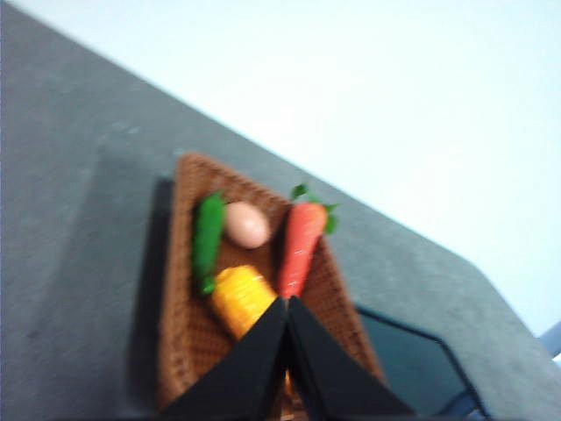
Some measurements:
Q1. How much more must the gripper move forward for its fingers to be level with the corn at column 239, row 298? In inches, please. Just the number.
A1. 6.8

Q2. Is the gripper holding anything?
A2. Nothing visible

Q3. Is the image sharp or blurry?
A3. Blurry

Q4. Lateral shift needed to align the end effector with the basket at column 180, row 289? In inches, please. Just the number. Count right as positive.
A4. -2.9

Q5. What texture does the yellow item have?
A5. Bumpy, like kernels

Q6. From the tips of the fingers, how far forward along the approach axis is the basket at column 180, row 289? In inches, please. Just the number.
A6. 5.0

